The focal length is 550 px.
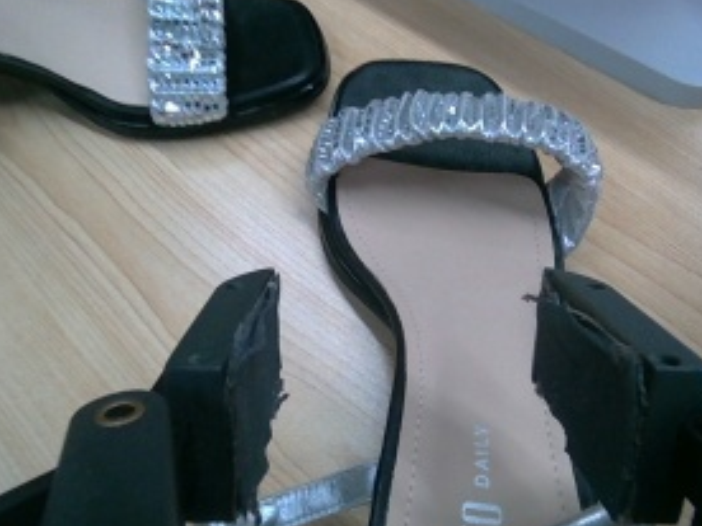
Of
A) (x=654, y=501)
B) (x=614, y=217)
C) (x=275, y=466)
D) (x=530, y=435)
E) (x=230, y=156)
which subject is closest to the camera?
(x=654, y=501)

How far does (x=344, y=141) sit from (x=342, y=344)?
7.1 cm

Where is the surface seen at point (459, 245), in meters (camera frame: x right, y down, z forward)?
(0.038, -0.006, 0.192)

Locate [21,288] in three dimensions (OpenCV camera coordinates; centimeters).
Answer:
(-12.5, 1.0, 20.9)

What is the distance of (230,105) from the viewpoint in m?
0.231

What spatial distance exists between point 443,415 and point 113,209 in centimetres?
15.9

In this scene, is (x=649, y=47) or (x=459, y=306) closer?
(x=459, y=306)

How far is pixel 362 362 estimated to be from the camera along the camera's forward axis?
18.9 centimetres

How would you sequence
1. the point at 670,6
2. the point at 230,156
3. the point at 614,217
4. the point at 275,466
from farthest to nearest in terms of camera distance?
the point at 670,6, the point at 230,156, the point at 614,217, the point at 275,466

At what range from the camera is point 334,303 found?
0.201 m

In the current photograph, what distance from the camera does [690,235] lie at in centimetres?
20.9

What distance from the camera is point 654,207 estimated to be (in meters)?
0.215

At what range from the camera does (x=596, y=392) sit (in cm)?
8.1

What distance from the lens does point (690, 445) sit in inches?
2.75

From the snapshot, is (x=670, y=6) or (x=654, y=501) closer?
(x=654, y=501)

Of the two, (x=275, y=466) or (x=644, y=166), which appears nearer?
(x=275, y=466)

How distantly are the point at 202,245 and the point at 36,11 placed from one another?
13.9 centimetres

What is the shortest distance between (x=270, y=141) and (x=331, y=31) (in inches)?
2.97

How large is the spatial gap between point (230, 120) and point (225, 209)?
0.042 m

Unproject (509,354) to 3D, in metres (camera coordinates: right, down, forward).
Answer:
(0.048, 0.028, 0.164)

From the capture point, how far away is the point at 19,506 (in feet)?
0.209

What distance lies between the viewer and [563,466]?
0.132m

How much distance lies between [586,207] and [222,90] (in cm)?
14.6
